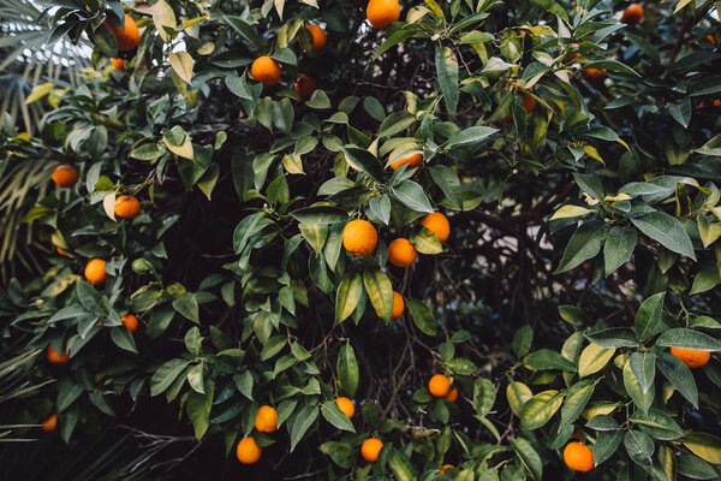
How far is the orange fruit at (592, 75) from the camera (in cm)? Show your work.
Opposite edges: (583, 74), (605, 74)
True span ≈ 7.5 cm
Apparent span = 605 − 583 = 22 px
Focal length ≈ 410 px
Distance = focal length × true span / apparent span = 410 × 7.5 / 22 = 139.8 cm
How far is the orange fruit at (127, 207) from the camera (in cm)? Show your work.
Opposite edges: (114, 207), (141, 207)
True span ≈ 7.9 cm
Apparent span = 141 − 114 = 27 px
Distance = focal length × true span / apparent span = 410 × 7.9 / 27 = 120.0 cm
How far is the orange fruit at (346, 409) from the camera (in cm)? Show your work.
Opposite edges: (336, 398), (353, 416)
True span ≈ 6.8 cm
Apparent span = √((353 − 336)² + (416 − 398)²) = 25 px
Distance = focal length × true span / apparent span = 410 × 6.8 / 25 = 111.5 cm
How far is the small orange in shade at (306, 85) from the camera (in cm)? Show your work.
Opposite edges: (310, 77), (297, 95)
True span ≈ 6.8 cm
Apparent span = √((310 − 297)² + (95 − 77)²) = 22 px
Distance = focal length × true span / apparent span = 410 × 6.8 / 22 = 126.7 cm
